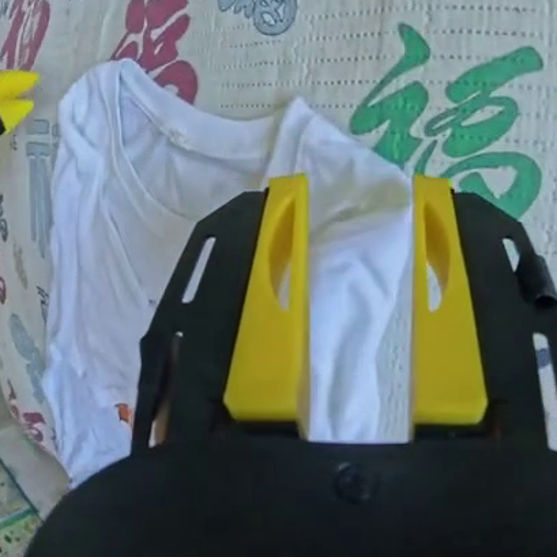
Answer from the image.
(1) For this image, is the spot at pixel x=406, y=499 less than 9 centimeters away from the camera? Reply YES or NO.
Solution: YES
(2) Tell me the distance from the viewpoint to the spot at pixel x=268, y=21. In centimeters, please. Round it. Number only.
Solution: 20
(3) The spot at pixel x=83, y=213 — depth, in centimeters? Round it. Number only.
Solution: 36
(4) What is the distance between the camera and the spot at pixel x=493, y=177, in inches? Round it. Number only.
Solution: 6
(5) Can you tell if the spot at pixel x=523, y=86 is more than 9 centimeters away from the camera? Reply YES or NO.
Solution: YES
